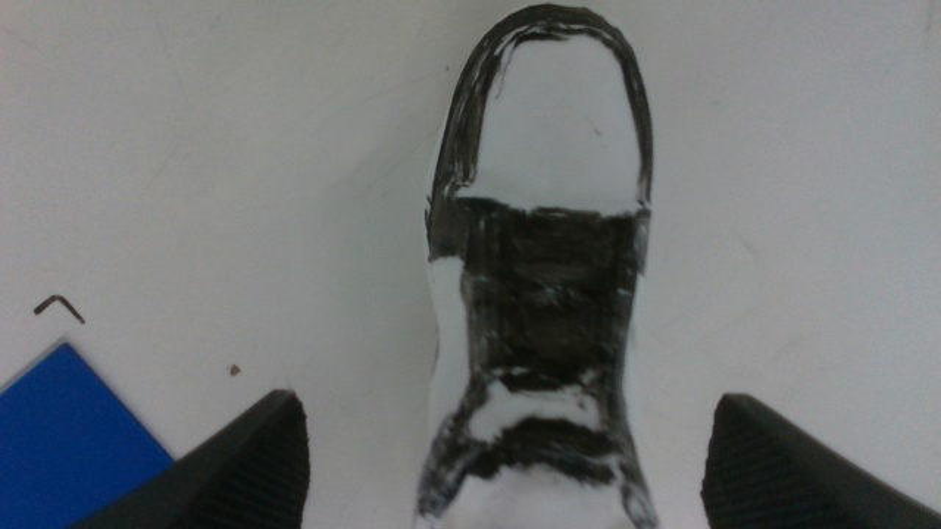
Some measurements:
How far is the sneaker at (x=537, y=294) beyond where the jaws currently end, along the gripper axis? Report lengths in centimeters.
about 3.4 centimeters
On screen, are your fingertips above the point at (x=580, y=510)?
yes
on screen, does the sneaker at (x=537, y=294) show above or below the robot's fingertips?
above
